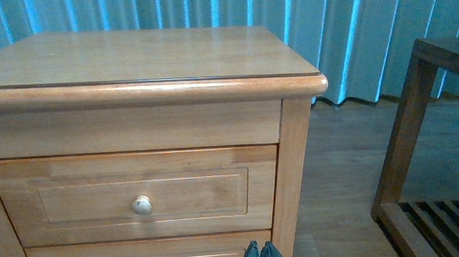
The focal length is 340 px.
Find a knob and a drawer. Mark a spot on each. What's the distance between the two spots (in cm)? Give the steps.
Knob: at (142, 204), depth ≈ 45.7 cm
Drawer: at (73, 198), depth ≈ 46.3 cm
Difference in the image plane ≈ 9.6 cm
Depth difference = 46.3 − 45.7 = 0.6 cm
Total distance = √(difference in the image plane² + depth difference²) = √(9.6² + 0.6²) = 9.6 cm
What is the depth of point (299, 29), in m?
1.49
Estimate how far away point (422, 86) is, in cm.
73.2
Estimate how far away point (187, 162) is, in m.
0.45
